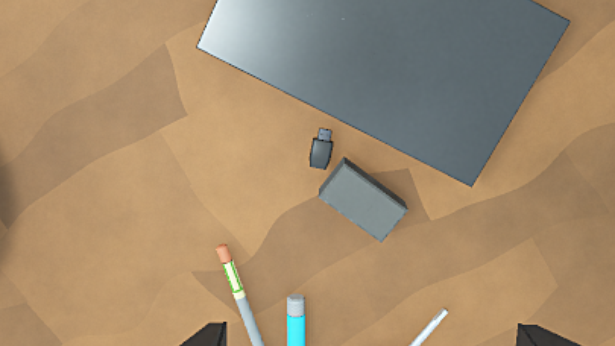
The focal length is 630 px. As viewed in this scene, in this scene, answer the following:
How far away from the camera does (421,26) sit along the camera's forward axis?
34.8cm

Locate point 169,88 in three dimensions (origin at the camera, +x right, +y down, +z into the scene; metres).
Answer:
(-0.087, -0.053, 0.397)

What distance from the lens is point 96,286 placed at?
0.432 metres

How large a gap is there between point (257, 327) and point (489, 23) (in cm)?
24.5

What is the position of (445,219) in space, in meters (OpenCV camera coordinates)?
(0.090, 0.030, 0.410)

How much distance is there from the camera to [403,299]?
425 mm

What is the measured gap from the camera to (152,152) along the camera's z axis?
0.408 metres

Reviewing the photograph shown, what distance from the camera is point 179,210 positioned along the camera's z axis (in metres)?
0.416

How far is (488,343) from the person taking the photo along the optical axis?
1.411ft

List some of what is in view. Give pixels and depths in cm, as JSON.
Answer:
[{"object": "block", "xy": [362, 199], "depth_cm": 38.5}, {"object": "pen", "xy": [248, 317], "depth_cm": 42.5}, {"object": "box", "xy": [381, 34], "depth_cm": 34.9}, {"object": "plug", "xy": [321, 149], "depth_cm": 39.5}]

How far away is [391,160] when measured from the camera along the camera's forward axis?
0.402 metres

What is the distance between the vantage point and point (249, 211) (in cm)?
41.5
